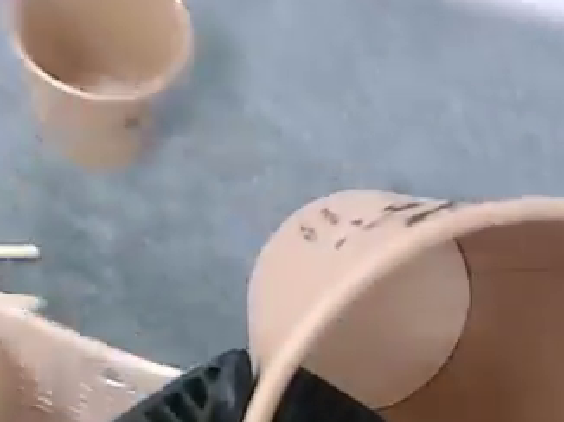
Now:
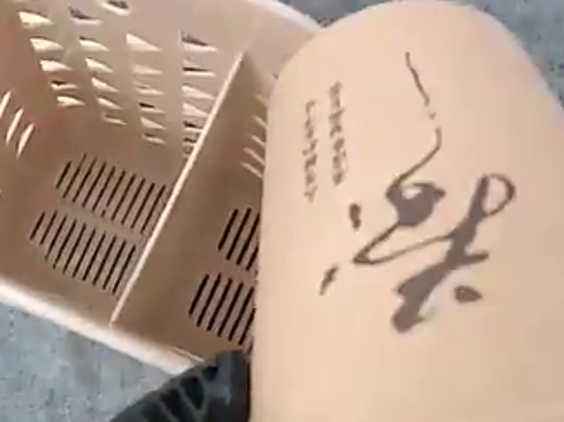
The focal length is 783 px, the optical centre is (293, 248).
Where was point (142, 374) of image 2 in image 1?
out of view
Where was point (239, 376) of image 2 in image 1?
on the gripper
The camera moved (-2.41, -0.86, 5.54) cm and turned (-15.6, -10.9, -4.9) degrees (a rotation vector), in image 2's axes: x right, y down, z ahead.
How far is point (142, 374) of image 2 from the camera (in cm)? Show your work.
Same point in image 1: out of view, so can't triangulate
Estimated depth ≈ 30.1 cm
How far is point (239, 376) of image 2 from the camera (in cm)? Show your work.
Same point in image 1: it moves with the camera, so can't triangulate
Estimated depth ≈ 12.5 cm
